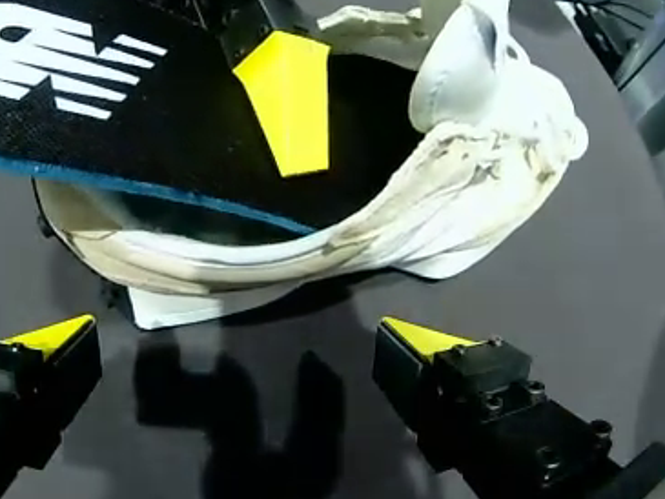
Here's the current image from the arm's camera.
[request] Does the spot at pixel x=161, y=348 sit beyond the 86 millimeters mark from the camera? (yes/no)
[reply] yes
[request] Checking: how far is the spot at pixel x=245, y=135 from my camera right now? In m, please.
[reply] 0.095 meters
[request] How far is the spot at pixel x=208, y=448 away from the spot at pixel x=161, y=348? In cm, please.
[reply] 5.6 centimeters
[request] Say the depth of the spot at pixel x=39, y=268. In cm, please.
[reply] 16.5 centimeters
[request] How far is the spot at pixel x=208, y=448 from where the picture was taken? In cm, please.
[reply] 16.5 centimeters
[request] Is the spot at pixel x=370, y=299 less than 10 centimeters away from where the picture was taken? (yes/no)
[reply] no
